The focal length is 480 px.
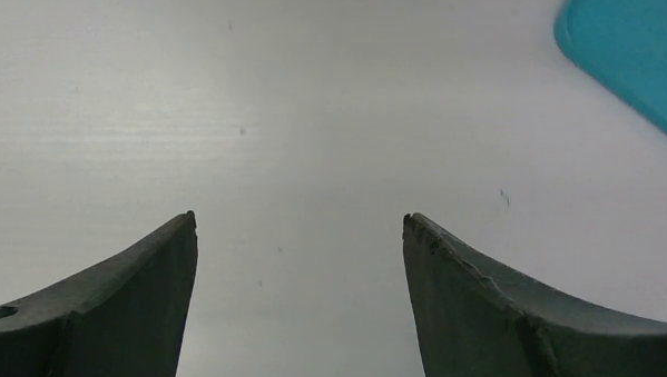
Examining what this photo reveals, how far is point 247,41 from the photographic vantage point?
278 mm

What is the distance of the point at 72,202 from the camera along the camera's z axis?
24.7 centimetres

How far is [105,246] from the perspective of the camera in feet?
0.810

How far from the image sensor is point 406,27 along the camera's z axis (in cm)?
29.8

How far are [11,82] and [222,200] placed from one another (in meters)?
0.132

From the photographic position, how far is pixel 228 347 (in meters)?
0.251

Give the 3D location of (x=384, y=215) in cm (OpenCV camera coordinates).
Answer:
(2.9, 1.5, 27.7)

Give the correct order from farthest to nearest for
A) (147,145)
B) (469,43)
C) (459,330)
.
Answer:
(469,43)
(147,145)
(459,330)

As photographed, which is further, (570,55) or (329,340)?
(570,55)

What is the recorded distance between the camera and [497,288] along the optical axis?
0.090 m

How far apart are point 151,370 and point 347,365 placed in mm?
174

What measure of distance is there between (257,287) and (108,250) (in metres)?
0.081

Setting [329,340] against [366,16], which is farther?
[366,16]

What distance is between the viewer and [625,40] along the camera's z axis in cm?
32.2

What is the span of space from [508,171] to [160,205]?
20.3 cm

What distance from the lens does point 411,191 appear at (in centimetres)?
28.2

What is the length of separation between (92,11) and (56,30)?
23mm

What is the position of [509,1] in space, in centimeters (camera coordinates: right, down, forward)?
(11.4, -12.2, 31.4)

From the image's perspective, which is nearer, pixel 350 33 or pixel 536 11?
pixel 350 33

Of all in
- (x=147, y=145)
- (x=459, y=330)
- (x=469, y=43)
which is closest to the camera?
(x=459, y=330)

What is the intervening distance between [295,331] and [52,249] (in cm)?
13.4

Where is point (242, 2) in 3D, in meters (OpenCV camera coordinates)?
(-0.055, -0.111, 0.281)

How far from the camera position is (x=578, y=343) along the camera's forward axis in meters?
0.056
